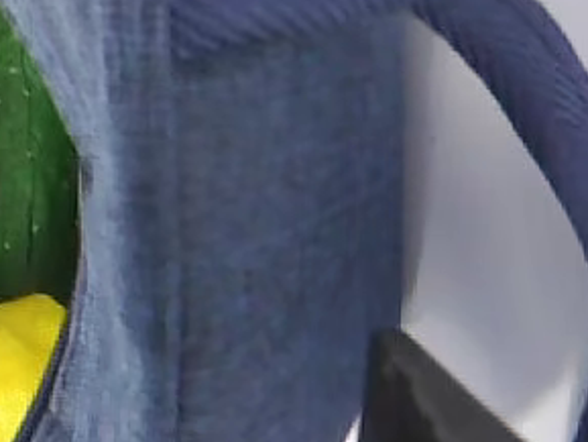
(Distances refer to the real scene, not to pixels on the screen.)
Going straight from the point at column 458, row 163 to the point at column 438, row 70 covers 26mm.
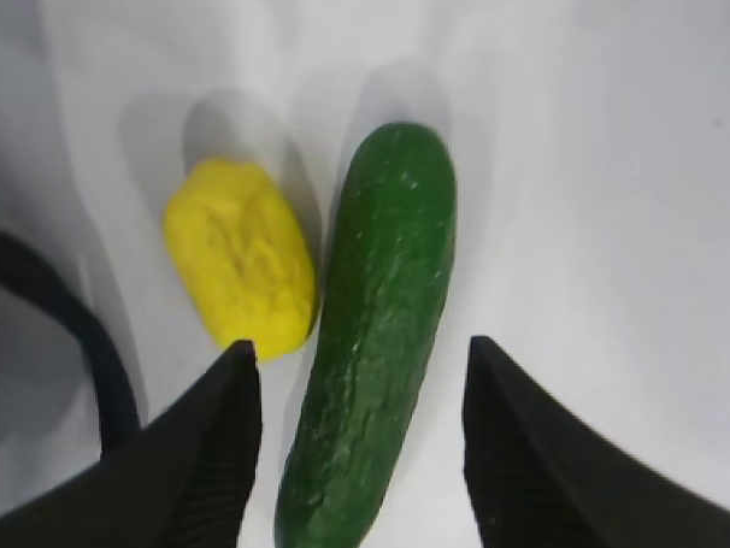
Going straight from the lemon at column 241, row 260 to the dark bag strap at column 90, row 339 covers 96mm.
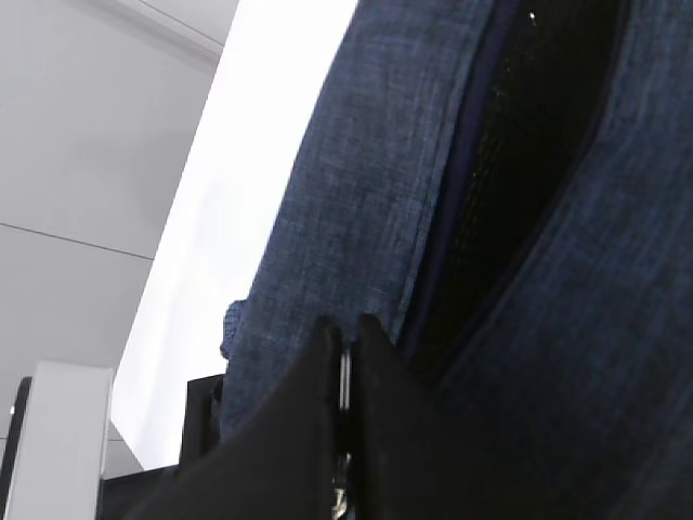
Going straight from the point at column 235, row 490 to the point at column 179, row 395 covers 602mm.
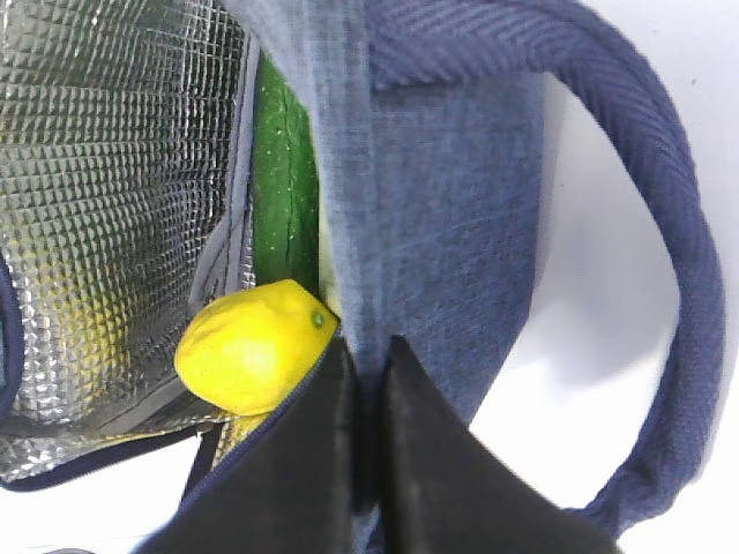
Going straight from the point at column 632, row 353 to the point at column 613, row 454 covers 33mm.
